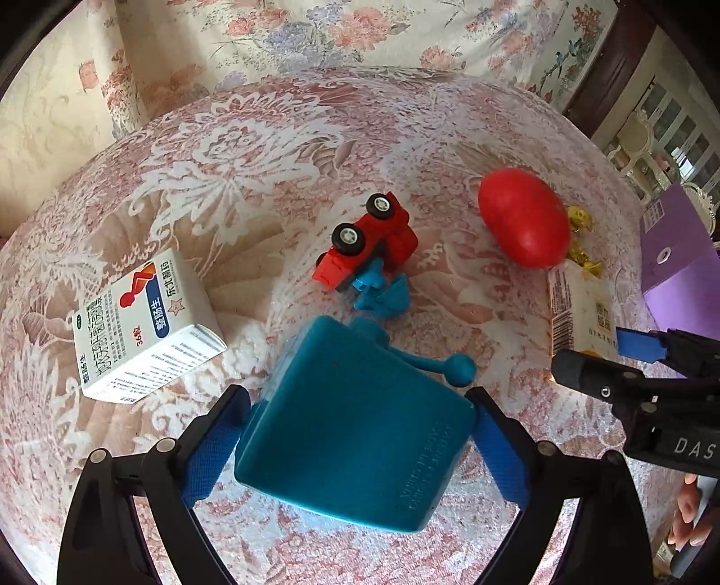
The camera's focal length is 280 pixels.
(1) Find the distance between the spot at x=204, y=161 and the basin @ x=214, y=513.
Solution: Not visible.
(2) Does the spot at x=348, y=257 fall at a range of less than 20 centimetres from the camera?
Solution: Yes.
